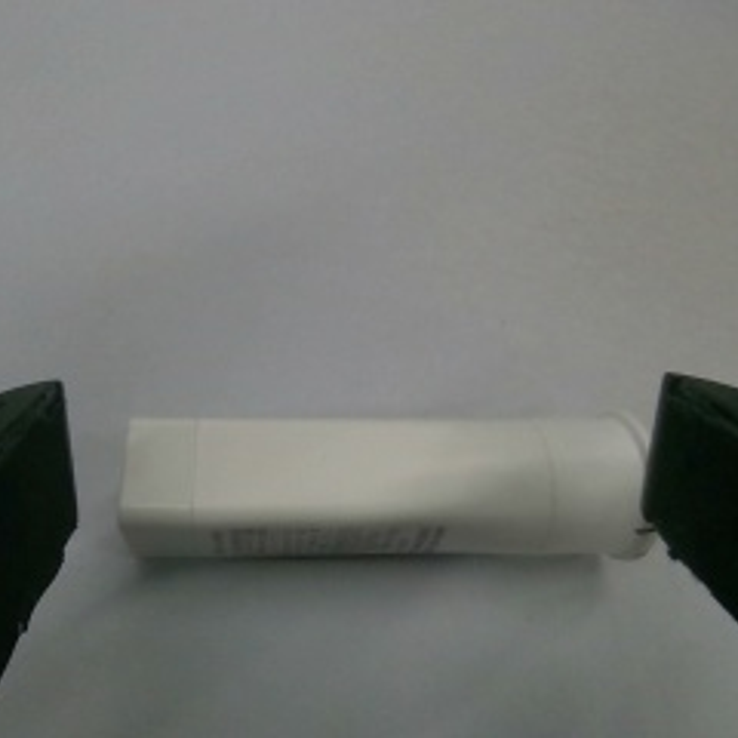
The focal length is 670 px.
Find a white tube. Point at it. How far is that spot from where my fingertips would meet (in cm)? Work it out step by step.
Where the fingertips would meet: at (346, 413), depth ≈ 11.4 cm
White tube: at (376, 490), depth ≈ 11.6 cm
Forward = object depth − fingertip depth = 11.6 − 11.4 = 0.2 cm
Right of the fingertips ≈ 0.5 cm
Down from the fingertips ≈ 1.4 cm
Straight-line distance = √(forward² + right² + down²) = √(0.2² + 0.5² + 1.4²) = 1.5 cm
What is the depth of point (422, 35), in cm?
22.4
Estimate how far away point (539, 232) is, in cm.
17.6
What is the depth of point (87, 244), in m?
0.16
